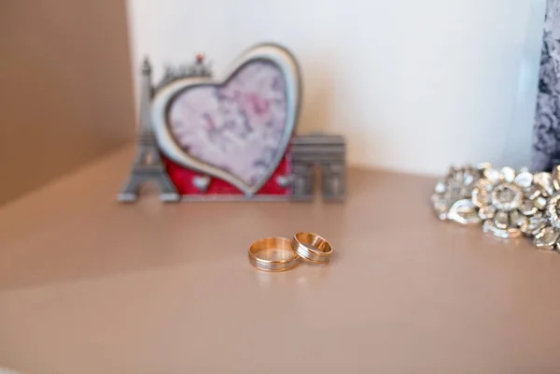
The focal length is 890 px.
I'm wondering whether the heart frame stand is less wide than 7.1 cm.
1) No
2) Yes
1
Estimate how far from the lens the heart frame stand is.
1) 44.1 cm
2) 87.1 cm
1
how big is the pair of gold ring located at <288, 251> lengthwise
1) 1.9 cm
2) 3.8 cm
2
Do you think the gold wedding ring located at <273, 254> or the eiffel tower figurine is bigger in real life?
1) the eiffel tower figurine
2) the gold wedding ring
1
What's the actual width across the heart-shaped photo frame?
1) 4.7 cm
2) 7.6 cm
2
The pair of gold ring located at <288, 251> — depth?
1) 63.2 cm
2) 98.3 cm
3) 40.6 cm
3
